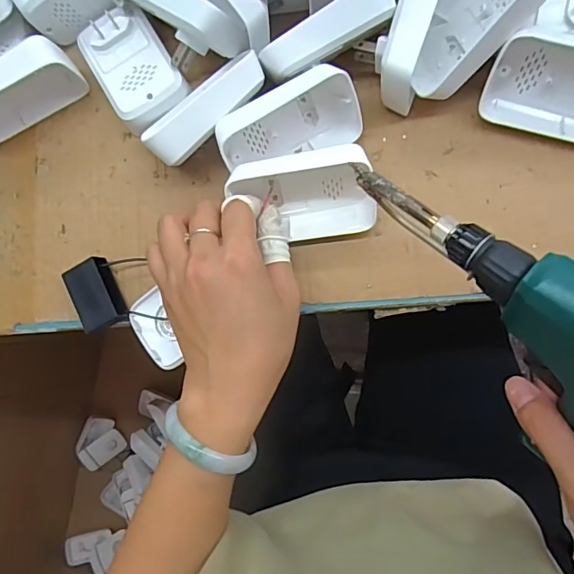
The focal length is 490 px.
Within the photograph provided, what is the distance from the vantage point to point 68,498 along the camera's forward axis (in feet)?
3.464

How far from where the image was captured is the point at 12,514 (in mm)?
925

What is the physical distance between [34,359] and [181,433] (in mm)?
797

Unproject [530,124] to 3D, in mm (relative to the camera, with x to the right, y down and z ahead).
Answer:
(167, -112, 337)

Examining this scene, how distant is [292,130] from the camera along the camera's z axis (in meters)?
0.349

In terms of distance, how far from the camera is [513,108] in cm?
34.1

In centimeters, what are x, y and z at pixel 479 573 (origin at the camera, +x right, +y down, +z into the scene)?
(10.5, 15.6, 26.7)

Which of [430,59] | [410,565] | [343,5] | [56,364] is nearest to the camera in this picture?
[410,565]

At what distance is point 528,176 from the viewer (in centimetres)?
33.6

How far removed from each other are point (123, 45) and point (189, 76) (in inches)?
1.97

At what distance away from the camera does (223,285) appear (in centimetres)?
27.8

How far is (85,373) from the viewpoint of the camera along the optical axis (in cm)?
111.2

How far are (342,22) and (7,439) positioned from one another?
0.930 meters

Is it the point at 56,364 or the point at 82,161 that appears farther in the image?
the point at 56,364

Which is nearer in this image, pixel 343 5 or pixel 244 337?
pixel 244 337

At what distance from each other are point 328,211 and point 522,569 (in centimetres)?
24.4

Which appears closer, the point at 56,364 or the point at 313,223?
the point at 313,223

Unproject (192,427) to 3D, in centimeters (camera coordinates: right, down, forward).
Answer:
(-5.6, 8.3, 29.1)

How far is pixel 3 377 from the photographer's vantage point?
875 millimetres

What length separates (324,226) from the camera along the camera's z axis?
1.129 feet

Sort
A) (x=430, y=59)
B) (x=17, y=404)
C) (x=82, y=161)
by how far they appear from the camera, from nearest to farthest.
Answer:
(x=430, y=59) < (x=82, y=161) < (x=17, y=404)

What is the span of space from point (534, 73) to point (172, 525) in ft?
1.221

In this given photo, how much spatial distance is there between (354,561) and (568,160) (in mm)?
294
